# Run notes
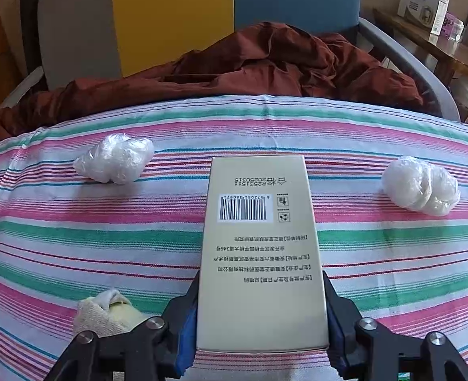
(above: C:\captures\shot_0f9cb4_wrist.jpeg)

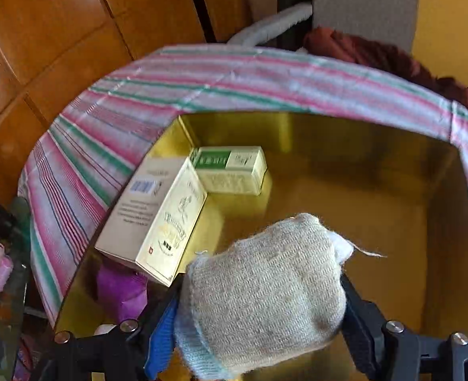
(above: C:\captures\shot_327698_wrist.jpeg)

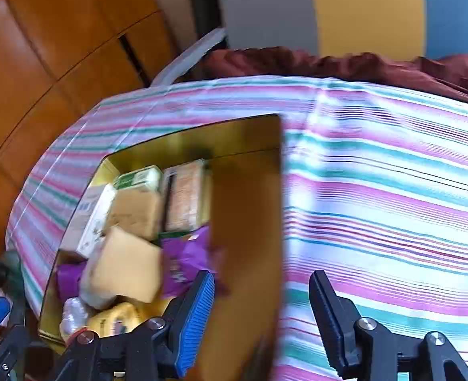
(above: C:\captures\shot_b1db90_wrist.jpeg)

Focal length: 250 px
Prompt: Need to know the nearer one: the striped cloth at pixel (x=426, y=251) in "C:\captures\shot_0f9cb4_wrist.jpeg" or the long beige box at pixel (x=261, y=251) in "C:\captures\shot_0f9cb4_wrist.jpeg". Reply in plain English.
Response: The long beige box is closer to the camera.

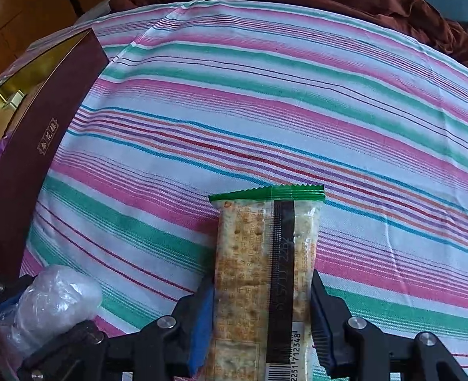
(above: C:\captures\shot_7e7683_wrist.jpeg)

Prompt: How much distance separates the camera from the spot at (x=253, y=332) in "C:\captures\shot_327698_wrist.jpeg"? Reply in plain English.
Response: That's 7.9cm.

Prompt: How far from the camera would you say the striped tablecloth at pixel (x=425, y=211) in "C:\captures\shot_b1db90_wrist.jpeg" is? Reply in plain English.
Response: 18.4cm or so.

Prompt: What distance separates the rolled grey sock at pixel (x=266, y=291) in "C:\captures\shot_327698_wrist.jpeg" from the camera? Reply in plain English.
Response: Somewhere near 8.5cm.

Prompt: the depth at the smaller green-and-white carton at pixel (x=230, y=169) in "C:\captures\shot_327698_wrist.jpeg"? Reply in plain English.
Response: It's roughly 21.2cm from the lens.

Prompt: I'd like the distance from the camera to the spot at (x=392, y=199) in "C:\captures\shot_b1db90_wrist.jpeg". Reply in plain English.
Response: I'd say 20.4cm.

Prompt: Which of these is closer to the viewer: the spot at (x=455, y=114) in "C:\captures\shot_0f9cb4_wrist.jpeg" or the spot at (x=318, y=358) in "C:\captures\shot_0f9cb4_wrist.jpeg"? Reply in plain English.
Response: The spot at (x=318, y=358) in "C:\captures\shot_0f9cb4_wrist.jpeg" is closest.

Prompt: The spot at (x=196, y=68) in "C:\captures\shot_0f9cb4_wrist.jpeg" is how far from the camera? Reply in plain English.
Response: About 36.5cm.

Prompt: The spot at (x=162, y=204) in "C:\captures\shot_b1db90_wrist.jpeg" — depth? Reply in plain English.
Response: About 27.1cm.

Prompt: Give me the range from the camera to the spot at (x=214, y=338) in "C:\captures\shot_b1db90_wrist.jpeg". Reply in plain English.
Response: The spot at (x=214, y=338) in "C:\captures\shot_b1db90_wrist.jpeg" sits about 18.3cm away.

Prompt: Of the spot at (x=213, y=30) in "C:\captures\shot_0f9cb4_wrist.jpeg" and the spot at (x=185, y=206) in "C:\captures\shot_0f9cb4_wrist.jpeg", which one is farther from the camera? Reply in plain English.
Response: The spot at (x=213, y=30) in "C:\captures\shot_0f9cb4_wrist.jpeg", I'd say.

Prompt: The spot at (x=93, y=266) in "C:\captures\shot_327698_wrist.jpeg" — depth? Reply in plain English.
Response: 17.8cm from the camera.

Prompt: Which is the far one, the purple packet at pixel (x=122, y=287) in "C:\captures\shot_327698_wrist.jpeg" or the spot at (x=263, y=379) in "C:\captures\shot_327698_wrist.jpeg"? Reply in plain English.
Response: The purple packet at pixel (x=122, y=287) in "C:\captures\shot_327698_wrist.jpeg" lies farther out.

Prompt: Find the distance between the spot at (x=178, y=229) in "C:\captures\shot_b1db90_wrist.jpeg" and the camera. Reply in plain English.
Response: Around 24.4cm.

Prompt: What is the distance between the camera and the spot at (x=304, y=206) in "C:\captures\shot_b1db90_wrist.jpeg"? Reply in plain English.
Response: Maybe 23.6cm.

